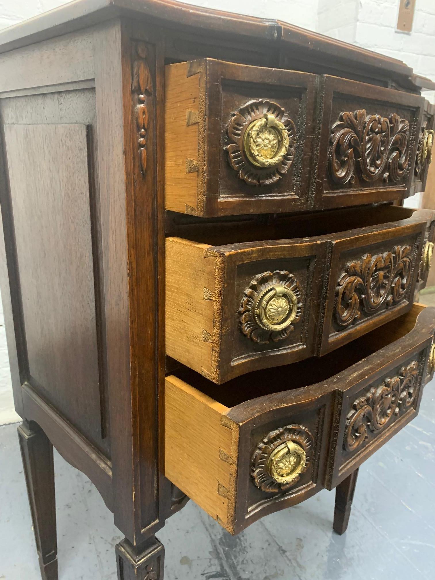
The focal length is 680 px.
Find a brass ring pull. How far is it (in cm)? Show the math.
Location: (265, 141)
Endpoints: (261, 166), (270, 114)
Size in the image = sqrt((270 - 261)**2 + (166 - 114)**2) = 53 px
True size ~ 5.3 cm
Depth = focal length * true size / size in the image = 680 * 5.3 / 53 = 68.0 cm
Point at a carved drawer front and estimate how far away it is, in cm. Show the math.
Location: (238, 138)
Endpoints: (218, 61), (255, 211)
Size in the image = sqrt((255 - 218)**2 + (211 - 61)**2) = 154 px
True size ~ 15.2 cm
Depth = focal length * true size / size in the image = 680 * 15.2 / 154 = 67.1 cm
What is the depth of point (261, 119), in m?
0.665
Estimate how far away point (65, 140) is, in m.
0.753
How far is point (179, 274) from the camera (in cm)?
70.7
